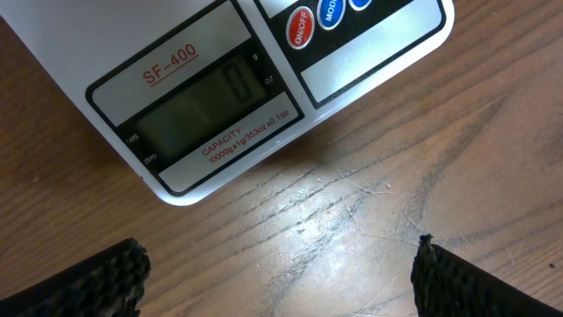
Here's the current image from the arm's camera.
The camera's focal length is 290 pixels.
Looking at this photo, what's the depth of the spot at [442, 124]?
[A] 65.9 centimetres
[B] 139.0 centimetres
[C] 14.8 centimetres
[D] 31.3 centimetres
Answer: C
how far away is the spot at [146, 292] from the spot at [348, 220]
[A] 11.6 centimetres
[B] 5.4 centimetres
[C] 52.9 centimetres
[D] 24.8 centimetres
Answer: A
What's the depth of the spot at [140, 266] in this frame?
[A] 4.4 centimetres
[B] 6.5 centimetres
[C] 9.7 centimetres
[D] 14.5 centimetres
Answer: C
What's the z-distance of the spot at [458, 21] from the camera?
[A] 46.2 centimetres
[B] 25.2 centimetres
[C] 13.8 centimetres
Answer: C
From where the camera stands, is the spot at [131, 38] or the spot at [135, 212] closer?
[A] the spot at [135, 212]
[B] the spot at [131, 38]
Answer: B
How far do you reckon the spot at [131, 38] is from the spot at [442, 124]?
[A] 7.9 centimetres
[B] 14.9 centimetres
Answer: B
What's the straight distance from the spot at [458, 21] over to the spot at [140, 266]?
[A] 17.4 centimetres
[B] 38.3 centimetres
Answer: A
What's the depth to the spot at [146, 292]?
[A] 29.9 centimetres
[B] 7.8 centimetres
[C] 15.3 centimetres
Answer: C
